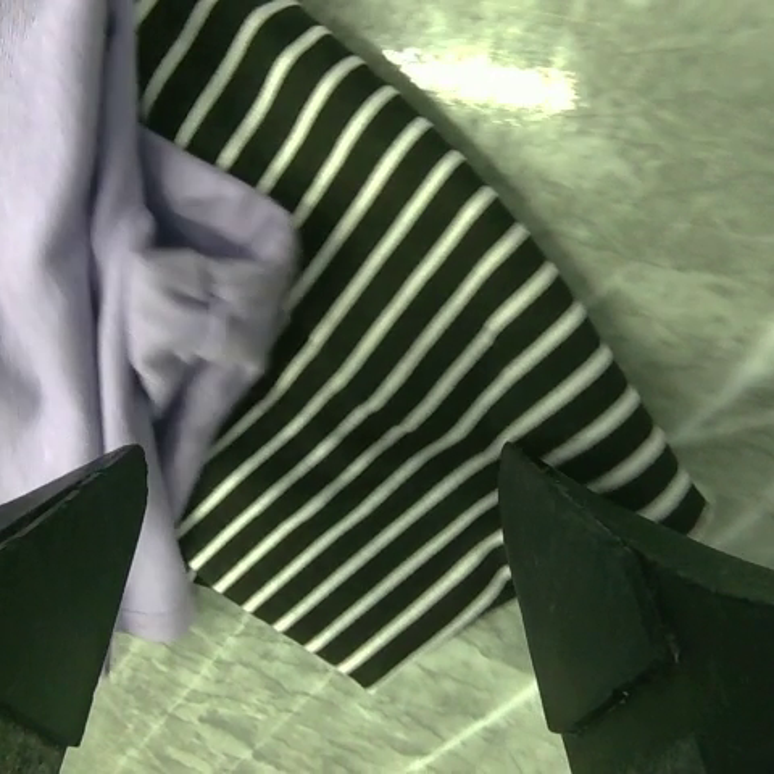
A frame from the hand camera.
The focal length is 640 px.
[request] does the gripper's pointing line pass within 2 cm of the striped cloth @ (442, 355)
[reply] no
